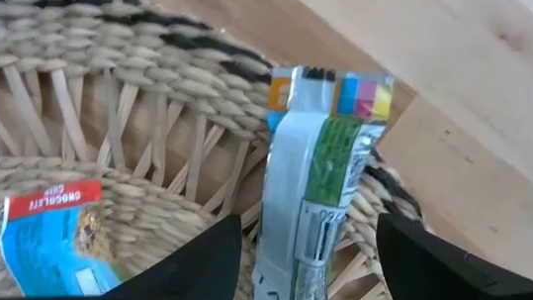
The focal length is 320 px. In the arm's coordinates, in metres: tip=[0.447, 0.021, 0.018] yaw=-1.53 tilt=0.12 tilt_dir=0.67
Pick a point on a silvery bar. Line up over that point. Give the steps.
Silvery bar: at (310, 206)
Spot straight below the gripper: (308, 225)
Offset right in the image ≈ -0.001 m
Offset up in the image ≈ 0.012 m
Image right, in the arm's axes = (cos(yaw), sin(yaw)) = (cos(-1.53), sin(-1.53)) = (0.041, -0.999)
Image up, in the arm's axes = (-sin(yaw), cos(yaw)) = (0.999, 0.041)
Move = offset right × image right + offset up × image up = -0.001 × (0.041, -0.999) + 0.012 × (0.999, 0.041) = (0.012, 0.001) m
Goal = tip + move = (0.447, 0.021) + (0.012, 0.001) = (0.459, 0.022) m
Distance to move = √(0.012² + 0.001²) = 0.012 m
Lined up before moving (within 0.02 m)? 0.012 < 0.02, so yes
